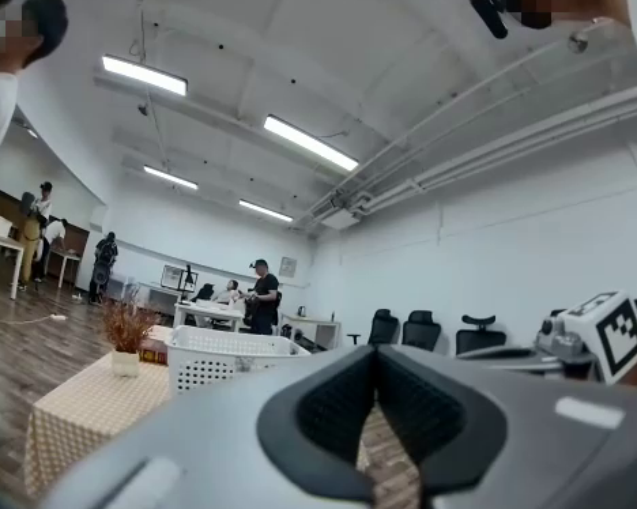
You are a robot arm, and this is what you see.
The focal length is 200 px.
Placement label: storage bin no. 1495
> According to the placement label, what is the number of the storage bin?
1495
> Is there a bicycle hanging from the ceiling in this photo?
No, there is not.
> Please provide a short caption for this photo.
A gripper's view of a bright workspace where several people stand or sit among tables and chairs.
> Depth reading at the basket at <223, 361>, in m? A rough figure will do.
approx. 0.5 meters
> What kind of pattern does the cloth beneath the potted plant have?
A checked pattern.
